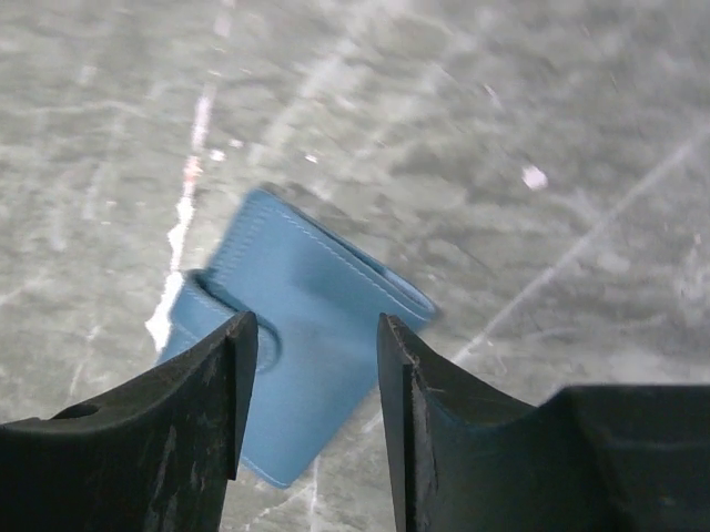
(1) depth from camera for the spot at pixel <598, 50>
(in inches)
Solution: 5.8 inches
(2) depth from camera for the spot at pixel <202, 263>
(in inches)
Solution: 7.6 inches
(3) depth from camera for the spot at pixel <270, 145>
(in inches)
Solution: 6.8 inches
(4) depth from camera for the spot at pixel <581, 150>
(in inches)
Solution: 6.2 inches
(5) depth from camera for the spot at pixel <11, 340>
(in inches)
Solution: 8.8 inches
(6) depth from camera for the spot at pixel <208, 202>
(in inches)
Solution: 7.2 inches
